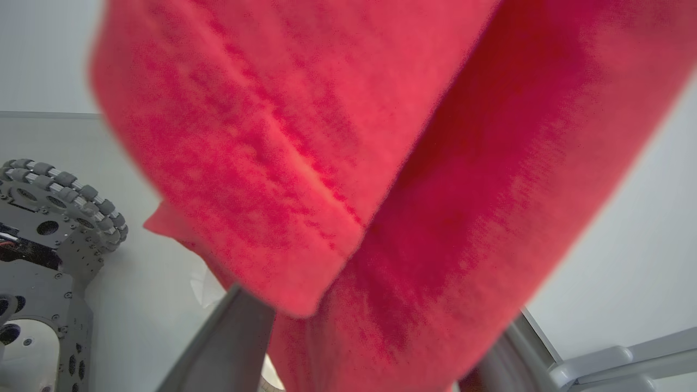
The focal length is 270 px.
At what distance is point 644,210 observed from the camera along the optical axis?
1.681ft

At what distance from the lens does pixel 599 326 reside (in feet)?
1.933

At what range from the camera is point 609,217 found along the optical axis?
56.0 cm

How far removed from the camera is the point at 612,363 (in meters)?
0.561

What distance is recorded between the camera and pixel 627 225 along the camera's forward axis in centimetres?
53.7

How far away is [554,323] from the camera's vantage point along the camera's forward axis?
2.191ft

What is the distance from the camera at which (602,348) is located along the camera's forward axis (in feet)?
1.917
